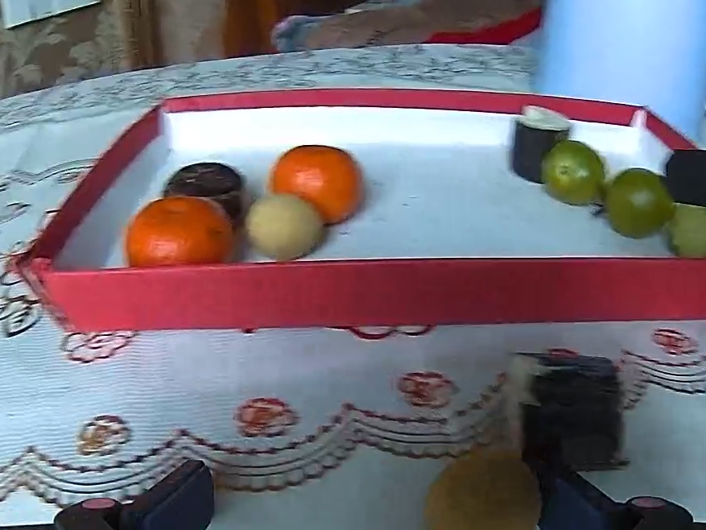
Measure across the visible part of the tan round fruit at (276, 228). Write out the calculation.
Physical size ≈ 3.1 cm
Endpoints: (248, 240), (317, 211)
Size in the image = √((317 − 248)² + (240 − 211)²) = 75 px
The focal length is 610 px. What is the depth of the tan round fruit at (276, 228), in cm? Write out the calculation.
Distance from the camera = focal length × physical size / size in the image = 610 × 3.1 / 75 = 25.2 cm
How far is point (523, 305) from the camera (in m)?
0.217
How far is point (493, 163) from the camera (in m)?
0.338
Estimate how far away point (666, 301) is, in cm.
22.1
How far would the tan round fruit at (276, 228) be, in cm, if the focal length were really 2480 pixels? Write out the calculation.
Distance from the camera = focal length × physical size / size in the image = 2480 × 3.1 / 75 = 102.5 cm
